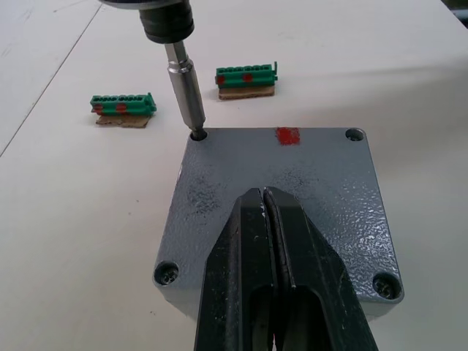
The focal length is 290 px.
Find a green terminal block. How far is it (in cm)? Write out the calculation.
Location: (130, 105)
Endpoints: (92, 107), (154, 104)
Span in pixels = sqrt((154 - 92)^2 + (107 - 104)^2) = 62 px
True span: about 4.5 cm
Depth = focal length * true span / span in pixels = 290 * 4.5 / 62 = 21.0 cm
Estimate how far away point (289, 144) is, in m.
0.13
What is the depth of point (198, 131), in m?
0.13
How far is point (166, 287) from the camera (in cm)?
9.4
